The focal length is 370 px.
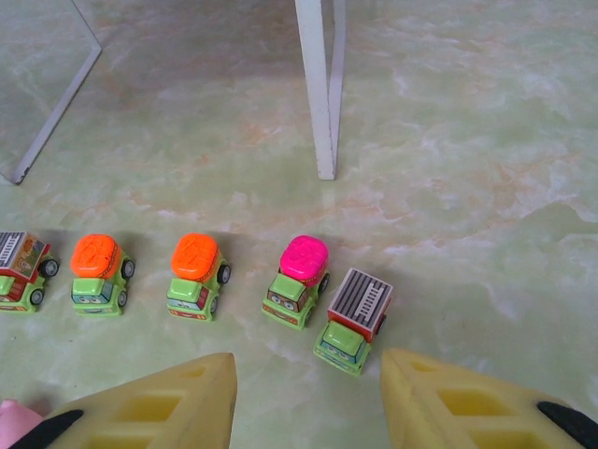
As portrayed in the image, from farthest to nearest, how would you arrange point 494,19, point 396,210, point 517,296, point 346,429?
point 494,19 > point 396,210 > point 517,296 > point 346,429

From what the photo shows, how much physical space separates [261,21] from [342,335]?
37.5 cm

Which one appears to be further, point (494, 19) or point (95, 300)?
point (494, 19)

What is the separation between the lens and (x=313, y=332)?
0.23 m

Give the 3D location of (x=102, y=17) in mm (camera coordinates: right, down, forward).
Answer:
(-259, -270, 467)

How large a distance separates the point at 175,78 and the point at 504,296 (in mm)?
360

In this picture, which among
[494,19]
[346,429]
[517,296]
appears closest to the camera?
[346,429]

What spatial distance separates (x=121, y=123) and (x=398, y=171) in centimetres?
26.7

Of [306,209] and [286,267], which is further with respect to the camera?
[306,209]

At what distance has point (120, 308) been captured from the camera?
9.67 inches

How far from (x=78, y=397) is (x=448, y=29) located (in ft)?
1.46

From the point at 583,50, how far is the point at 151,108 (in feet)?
1.34

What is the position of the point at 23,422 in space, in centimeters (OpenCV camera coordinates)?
(-15.6, 11.0, 20.2)

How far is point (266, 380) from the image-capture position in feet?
0.70

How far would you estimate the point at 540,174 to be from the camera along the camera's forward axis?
0.27 metres

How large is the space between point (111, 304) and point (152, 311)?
0.085 feet

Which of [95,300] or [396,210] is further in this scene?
[396,210]

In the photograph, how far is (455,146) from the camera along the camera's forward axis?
0.947 ft

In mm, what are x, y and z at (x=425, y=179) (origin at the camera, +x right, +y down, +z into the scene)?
(94, -35, 276)

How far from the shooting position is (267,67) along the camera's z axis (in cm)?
36.9

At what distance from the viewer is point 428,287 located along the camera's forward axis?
23.2cm

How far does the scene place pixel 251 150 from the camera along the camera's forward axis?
0.31m

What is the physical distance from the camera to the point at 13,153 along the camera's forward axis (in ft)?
1.14
